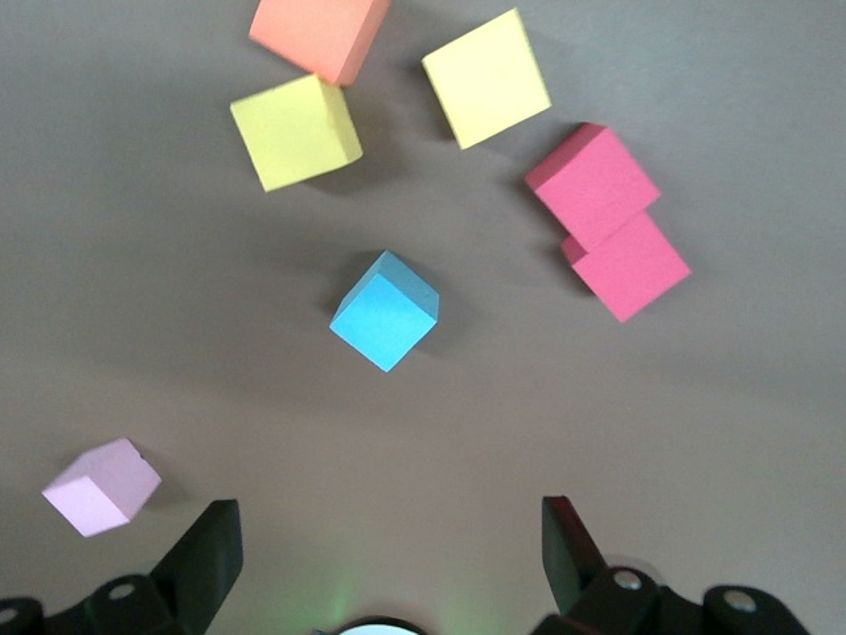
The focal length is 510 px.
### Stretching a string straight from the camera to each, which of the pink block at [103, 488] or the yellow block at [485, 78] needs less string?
The yellow block

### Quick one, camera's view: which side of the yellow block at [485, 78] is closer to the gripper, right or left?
Left

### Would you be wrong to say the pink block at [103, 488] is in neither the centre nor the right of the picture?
No

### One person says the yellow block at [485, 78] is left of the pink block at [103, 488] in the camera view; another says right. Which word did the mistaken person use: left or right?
Left

